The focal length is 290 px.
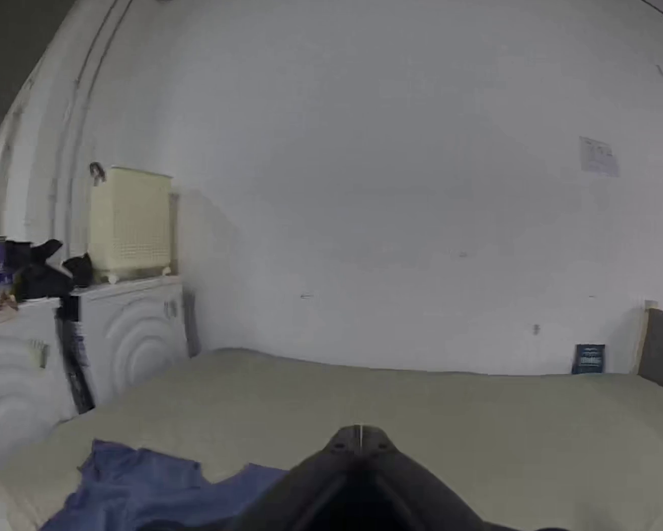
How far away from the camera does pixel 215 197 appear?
132.4 cm

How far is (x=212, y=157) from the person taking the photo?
133.1 centimetres

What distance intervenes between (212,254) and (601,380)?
72.34 inches

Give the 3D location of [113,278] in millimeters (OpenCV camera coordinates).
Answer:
(-887, 18, 957)

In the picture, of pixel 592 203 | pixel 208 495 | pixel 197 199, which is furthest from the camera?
pixel 197 199

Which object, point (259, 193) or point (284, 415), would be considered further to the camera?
point (259, 193)

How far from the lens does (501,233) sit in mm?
991

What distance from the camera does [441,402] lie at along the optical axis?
753 millimetres

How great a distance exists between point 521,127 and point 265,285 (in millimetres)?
1302

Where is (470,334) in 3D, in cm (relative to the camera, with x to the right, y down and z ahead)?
(55.2, 26.2, 102.1)

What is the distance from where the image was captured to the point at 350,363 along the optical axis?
3.779ft

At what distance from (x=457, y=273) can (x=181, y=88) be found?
1824 mm

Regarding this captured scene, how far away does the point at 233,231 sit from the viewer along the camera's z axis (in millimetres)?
1300

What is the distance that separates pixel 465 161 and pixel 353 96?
558 mm

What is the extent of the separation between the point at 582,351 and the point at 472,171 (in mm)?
915

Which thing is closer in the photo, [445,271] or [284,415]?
[284,415]

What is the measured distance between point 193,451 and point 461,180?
1.229 m

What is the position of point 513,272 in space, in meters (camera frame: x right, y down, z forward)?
(0.710, 0.009, 0.978)

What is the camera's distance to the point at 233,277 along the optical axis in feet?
4.278

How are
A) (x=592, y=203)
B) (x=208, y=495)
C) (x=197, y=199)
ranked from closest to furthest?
(x=208, y=495)
(x=592, y=203)
(x=197, y=199)

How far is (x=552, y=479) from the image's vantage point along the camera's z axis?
339 mm

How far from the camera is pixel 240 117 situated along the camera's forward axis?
1286 mm

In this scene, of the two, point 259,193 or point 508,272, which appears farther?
point 259,193
